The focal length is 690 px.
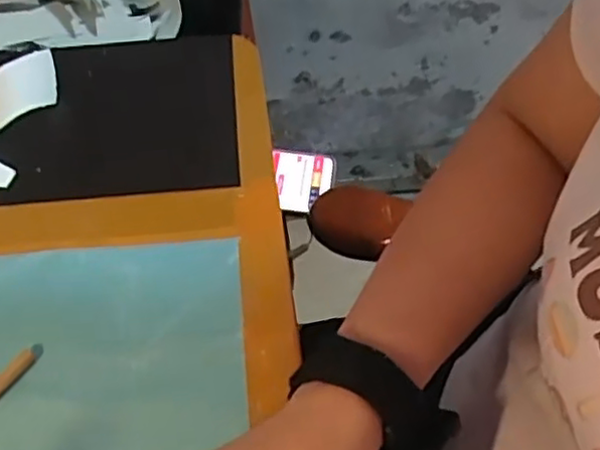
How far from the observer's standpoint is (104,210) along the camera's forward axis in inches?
17.33

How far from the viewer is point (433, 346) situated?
32.0cm

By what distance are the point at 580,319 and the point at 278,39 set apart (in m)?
0.95

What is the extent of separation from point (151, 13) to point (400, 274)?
0.53 m

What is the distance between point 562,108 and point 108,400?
271mm

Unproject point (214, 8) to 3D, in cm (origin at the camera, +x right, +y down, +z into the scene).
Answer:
(-9.2, -22.9, 73.3)

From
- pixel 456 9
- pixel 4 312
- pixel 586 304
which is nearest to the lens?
pixel 586 304

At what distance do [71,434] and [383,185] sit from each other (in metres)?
1.07

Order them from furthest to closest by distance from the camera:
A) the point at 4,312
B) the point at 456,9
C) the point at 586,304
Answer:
1. the point at 456,9
2. the point at 4,312
3. the point at 586,304

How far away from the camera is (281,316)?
1.286 ft

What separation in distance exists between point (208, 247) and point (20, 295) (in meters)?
0.12

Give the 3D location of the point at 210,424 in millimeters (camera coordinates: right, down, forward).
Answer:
(-48, 106, 359)

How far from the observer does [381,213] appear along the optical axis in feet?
1.82

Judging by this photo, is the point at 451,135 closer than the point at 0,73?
No

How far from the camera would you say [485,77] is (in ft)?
3.90

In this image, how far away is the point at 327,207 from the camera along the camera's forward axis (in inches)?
22.66

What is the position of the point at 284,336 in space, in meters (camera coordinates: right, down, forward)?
(-0.009, 0.063, 0.383)

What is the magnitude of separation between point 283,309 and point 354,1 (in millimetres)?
841

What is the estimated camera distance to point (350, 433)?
280 mm

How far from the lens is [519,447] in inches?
13.67

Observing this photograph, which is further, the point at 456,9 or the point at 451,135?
the point at 451,135

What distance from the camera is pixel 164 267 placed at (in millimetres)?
422

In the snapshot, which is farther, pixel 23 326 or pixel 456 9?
pixel 456 9
